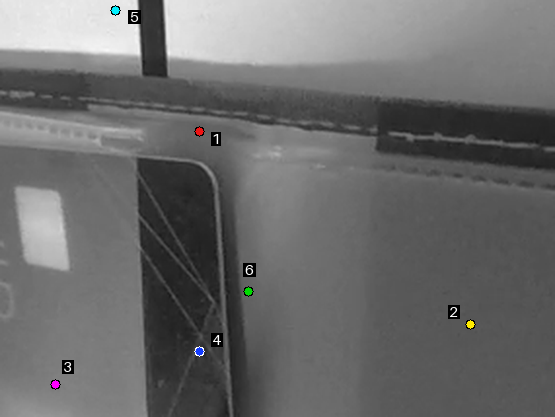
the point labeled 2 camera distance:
8 centimeters
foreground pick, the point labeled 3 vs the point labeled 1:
the point labeled 1
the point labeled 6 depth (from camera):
9 centimeters
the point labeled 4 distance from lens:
10 centimeters
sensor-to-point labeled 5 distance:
10 centimeters
